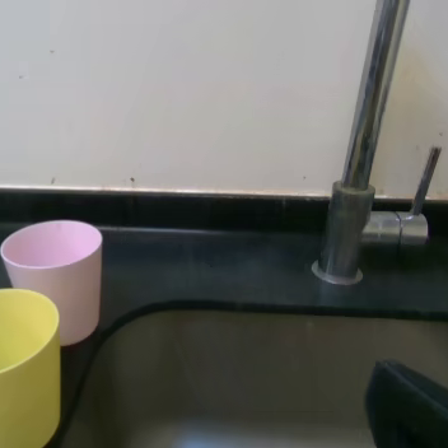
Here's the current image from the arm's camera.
Q: fingertips to the pink cup @ x=51, y=250, forward component along the approach axis only (centimetres)?
A: 22.0
Q: How far forward must the end effector still travel before its fingertips come level with the tap @ x=357, y=227 (centimetres)?
A: 26.6
Q: left or right of the gripper, the tap @ x=357, y=227?
A: right
Q: Relative to the hand, does the pink cup @ x=51, y=250 fall on the left or right?
A: left
